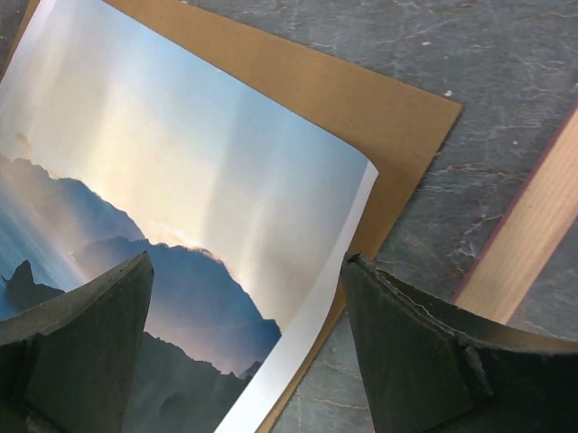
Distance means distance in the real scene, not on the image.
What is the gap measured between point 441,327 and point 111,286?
8.2cm

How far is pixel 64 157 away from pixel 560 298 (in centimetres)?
28.0

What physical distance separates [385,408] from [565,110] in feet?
0.45

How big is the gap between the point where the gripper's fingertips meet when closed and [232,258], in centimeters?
5.6

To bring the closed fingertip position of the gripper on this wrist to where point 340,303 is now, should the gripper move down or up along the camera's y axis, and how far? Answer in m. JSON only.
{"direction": "down", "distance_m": 0.023}

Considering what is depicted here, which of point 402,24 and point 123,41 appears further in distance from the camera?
point 123,41

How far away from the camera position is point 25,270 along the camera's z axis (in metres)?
0.26

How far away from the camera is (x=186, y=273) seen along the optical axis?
8.32 inches

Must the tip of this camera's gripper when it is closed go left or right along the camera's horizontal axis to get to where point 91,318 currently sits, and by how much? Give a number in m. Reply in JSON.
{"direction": "left", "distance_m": 0.030}

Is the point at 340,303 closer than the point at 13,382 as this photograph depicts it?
No

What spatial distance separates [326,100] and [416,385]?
5.60 inches

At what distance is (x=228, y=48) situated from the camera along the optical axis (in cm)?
21.5

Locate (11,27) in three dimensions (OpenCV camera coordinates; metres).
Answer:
(-0.217, -0.148, 0.283)

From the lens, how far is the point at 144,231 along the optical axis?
0.22 m

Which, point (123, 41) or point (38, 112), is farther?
point (38, 112)

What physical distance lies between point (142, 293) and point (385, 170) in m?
0.12

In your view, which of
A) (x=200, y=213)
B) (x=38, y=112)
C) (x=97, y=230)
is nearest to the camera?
(x=200, y=213)

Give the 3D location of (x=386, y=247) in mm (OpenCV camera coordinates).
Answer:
(43, 14, 179)

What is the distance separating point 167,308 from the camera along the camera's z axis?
214 mm

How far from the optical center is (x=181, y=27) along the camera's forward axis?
0.23 metres

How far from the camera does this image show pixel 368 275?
0.12m

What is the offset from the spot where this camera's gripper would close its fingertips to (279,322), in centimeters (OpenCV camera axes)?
(1.2, 3.5, 4.4)

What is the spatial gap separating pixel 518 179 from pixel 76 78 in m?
0.27

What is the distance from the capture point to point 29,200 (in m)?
0.26

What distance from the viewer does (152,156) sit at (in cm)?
22.6

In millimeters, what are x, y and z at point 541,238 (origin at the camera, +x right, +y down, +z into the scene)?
(87, 8, 145)

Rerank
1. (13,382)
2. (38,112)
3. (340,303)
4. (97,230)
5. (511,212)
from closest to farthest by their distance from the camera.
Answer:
1. (13,382)
2. (511,212)
3. (340,303)
4. (97,230)
5. (38,112)
